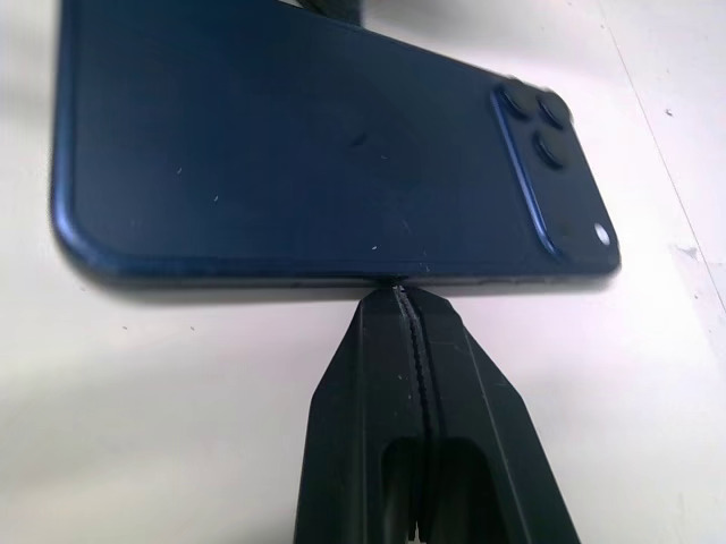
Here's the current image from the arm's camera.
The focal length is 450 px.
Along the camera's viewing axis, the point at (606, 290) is 15.4 cm out.
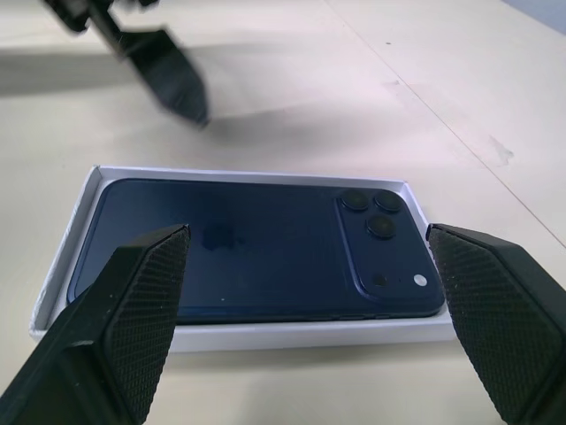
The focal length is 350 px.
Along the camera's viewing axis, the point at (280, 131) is 27.2 cm out.
